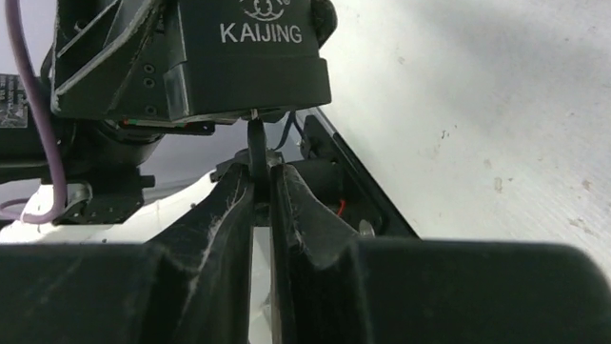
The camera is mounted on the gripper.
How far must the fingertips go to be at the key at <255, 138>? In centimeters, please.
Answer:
1.8 centimeters.
